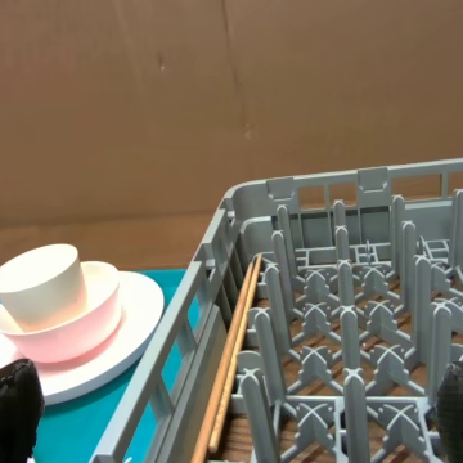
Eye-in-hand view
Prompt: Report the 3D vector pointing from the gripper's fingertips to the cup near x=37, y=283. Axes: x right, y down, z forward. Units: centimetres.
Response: (-17.0, 1.1, 25.8)

